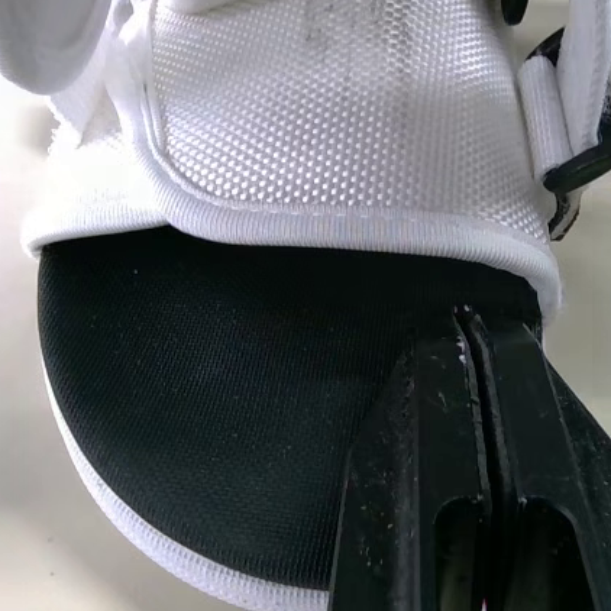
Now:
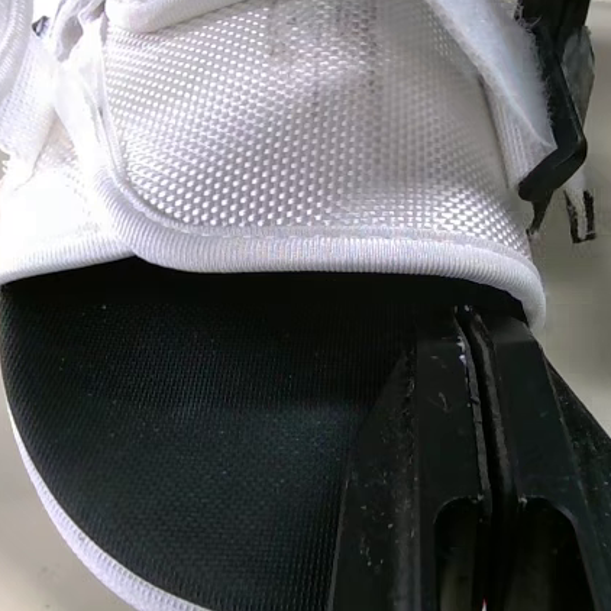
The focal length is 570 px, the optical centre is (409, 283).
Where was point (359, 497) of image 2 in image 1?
on the gripper
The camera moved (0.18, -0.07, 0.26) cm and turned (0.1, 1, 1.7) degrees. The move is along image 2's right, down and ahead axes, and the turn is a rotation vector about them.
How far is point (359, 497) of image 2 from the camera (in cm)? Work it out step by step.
Match in image 1: it moves with the camera, so can't triangulate
Depth by eye ≈ 5.8 cm
